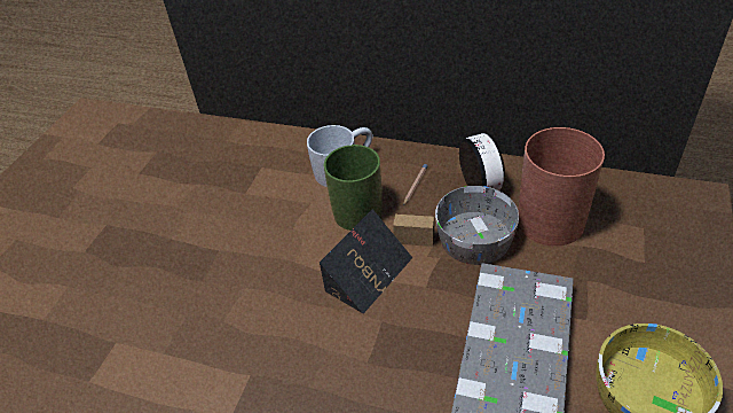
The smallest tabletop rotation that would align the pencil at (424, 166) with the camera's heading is 29°.
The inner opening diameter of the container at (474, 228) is 105 millimetres.
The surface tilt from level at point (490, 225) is 0°.
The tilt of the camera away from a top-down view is 45°.
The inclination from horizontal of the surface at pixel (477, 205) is 78°.
